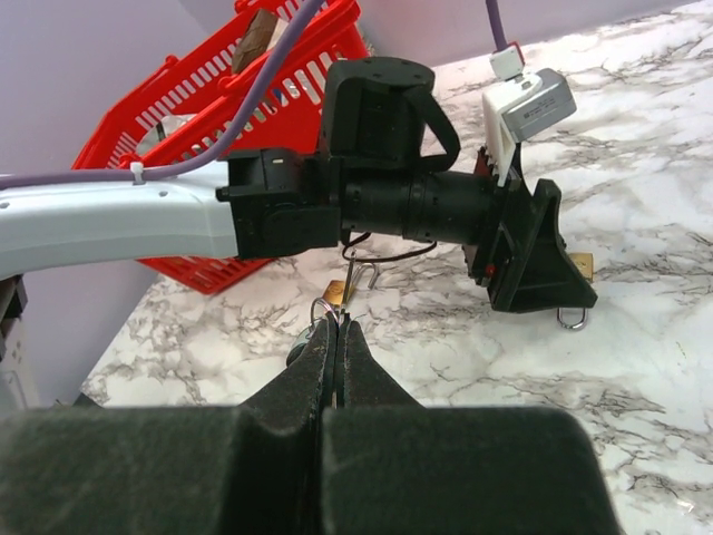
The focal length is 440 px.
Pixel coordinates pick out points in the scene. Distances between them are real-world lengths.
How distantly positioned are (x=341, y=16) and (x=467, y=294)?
0.964 feet

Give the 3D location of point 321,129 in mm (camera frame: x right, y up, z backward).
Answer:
(-27, 99, -309)

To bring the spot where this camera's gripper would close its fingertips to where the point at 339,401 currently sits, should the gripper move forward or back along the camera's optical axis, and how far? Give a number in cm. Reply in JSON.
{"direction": "back", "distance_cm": 6.7}

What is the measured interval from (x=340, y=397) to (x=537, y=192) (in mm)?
241

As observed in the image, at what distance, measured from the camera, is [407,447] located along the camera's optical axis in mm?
32

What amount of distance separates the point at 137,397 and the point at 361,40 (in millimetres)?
572

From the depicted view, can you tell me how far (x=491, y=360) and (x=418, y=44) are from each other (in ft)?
1.86

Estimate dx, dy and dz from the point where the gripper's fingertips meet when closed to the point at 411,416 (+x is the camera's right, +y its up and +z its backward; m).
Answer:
(0.010, 0.008, 0.116)

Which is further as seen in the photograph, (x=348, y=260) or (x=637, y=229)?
(x=348, y=260)

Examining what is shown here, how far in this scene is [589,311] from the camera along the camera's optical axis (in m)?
0.37

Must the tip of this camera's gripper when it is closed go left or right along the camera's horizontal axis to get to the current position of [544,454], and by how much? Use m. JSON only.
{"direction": "right", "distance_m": 0.019}

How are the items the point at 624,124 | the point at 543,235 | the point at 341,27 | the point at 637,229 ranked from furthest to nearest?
the point at 624,124
the point at 341,27
the point at 637,229
the point at 543,235

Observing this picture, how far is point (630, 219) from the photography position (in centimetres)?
39.5

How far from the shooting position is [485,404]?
1.208 feet

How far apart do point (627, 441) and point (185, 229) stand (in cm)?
33.6

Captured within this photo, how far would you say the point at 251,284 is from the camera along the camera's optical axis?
0.65 metres

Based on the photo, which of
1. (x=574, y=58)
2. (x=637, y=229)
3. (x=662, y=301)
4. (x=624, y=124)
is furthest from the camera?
(x=574, y=58)

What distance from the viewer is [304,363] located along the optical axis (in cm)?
10.1

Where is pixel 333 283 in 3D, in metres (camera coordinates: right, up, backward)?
(-0.032, -0.017, -0.541)

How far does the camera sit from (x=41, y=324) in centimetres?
72.8

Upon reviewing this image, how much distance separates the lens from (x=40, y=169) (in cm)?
70.7

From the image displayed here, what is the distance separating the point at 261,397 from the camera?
0.273 ft

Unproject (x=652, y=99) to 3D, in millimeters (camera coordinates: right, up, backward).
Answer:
(311, 181, -459)

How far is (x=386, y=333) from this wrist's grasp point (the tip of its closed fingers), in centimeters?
32.3

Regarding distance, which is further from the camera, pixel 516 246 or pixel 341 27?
pixel 341 27

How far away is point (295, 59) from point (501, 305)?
30.8 cm

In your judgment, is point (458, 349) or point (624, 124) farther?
point (624, 124)
